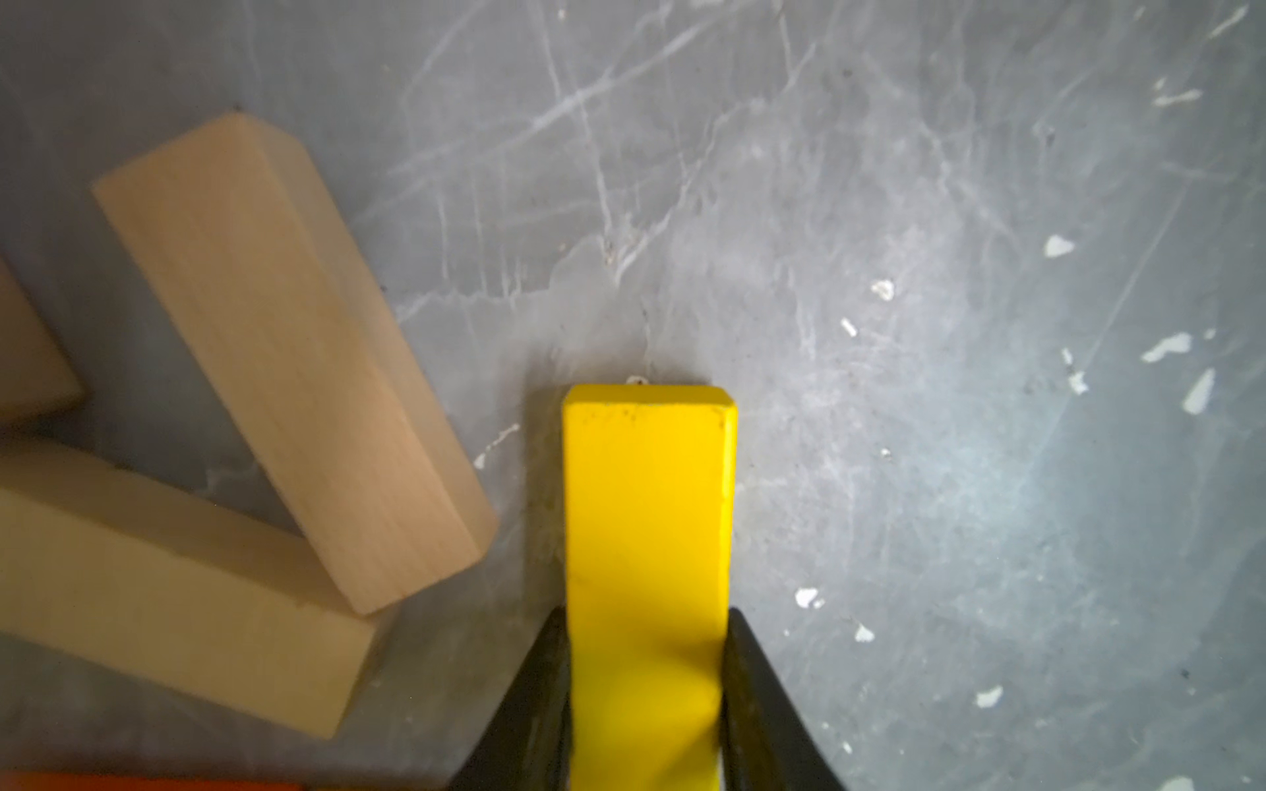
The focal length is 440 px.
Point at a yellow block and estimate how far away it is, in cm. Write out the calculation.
Position in the image: (648, 440)
Edges: (567, 587), (728, 587)
Size in the image = 728 - 567 = 161 px
True size ≈ 2.9 cm
Distance = focal length * true size / size in the image = 440 * 2.9 / 161 = 7.9 cm
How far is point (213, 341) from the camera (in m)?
0.069
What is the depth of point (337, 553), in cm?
7.6
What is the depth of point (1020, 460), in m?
0.098
